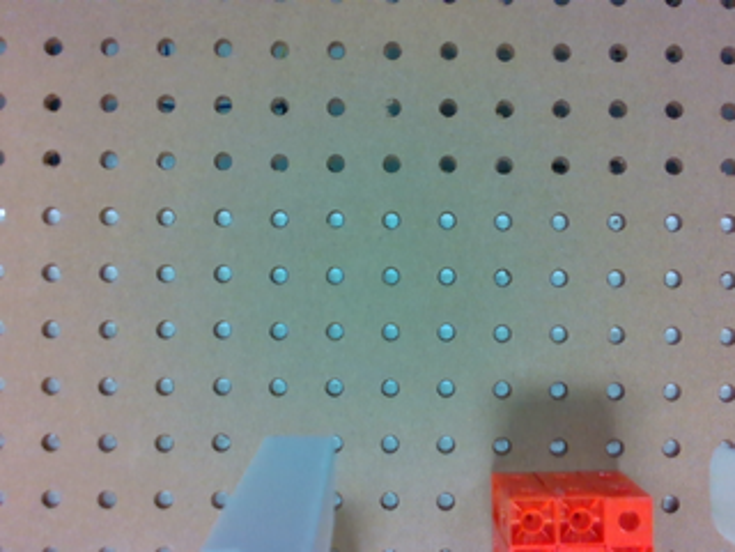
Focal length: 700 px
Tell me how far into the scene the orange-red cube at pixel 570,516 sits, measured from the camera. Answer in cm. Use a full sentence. Relative to the camera, the orange-red cube at pixel 570,516 sits at a depth of 28 centimeters.
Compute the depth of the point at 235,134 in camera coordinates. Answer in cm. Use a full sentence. The point at 235,134 has a depth from the camera of 32 centimeters.
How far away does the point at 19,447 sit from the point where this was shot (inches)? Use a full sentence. The z-distance from the camera to the point at 19,447 is 13 inches.
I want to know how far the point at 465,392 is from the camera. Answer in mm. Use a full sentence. From the viewpoint of this photo, the point at 465,392 is 320 millimeters away.
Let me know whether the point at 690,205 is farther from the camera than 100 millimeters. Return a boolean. True
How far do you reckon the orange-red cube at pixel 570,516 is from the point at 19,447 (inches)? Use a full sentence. In the real scene, the orange-red cube at pixel 570,516 and the point at 19,447 are separated by 10 inches, point to point.
